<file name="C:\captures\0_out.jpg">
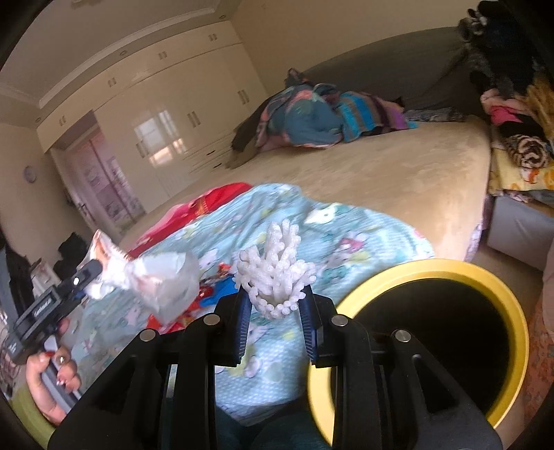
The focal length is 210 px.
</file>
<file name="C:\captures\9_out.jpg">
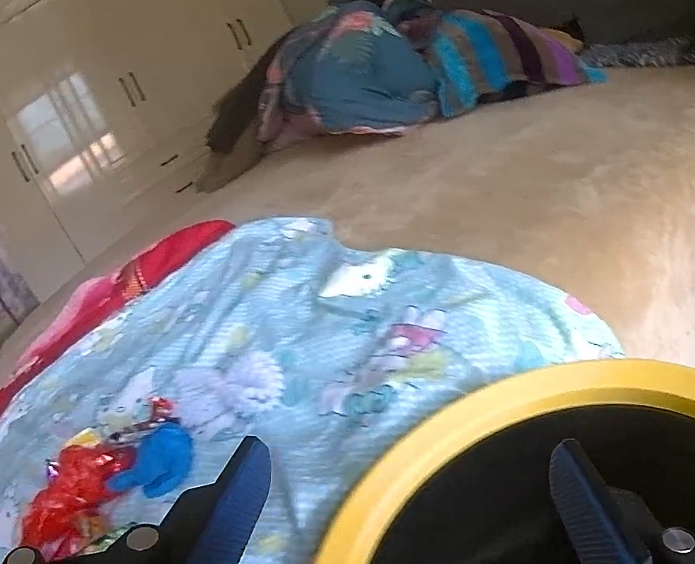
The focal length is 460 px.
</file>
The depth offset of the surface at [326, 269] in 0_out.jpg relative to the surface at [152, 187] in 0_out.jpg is -217 centimetres.
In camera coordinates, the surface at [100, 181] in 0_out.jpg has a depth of 263 centimetres.
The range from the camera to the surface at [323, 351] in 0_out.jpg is 6 centimetres.
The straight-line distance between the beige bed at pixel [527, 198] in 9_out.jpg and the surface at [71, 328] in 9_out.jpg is 95 centimetres.
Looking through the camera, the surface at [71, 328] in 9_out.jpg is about 91 centimetres away.
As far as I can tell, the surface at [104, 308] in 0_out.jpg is 49 centimetres from the camera.
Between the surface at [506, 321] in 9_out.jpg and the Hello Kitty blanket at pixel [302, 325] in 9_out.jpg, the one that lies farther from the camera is the Hello Kitty blanket at pixel [302, 325] in 9_out.jpg.
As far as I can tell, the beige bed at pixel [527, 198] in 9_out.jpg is 52 centimetres from the camera.
